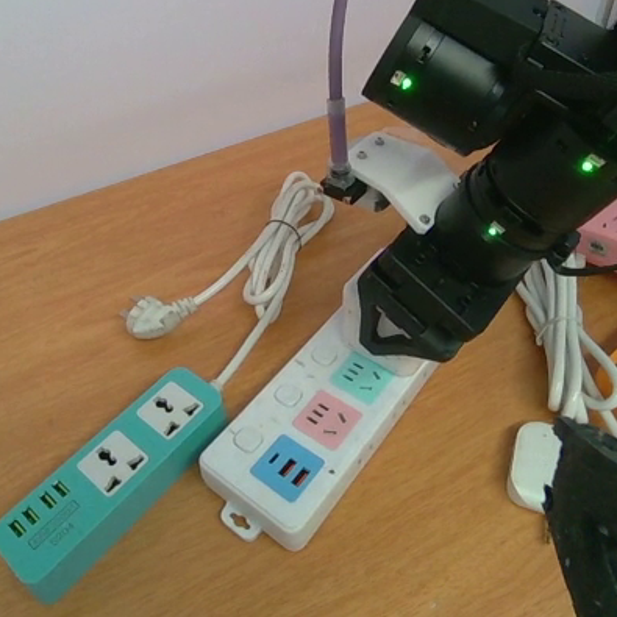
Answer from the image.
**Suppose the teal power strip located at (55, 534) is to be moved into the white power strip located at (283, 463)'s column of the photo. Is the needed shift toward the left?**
No.

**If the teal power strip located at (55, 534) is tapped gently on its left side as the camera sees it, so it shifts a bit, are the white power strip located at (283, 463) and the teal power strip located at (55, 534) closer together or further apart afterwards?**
Closer together.

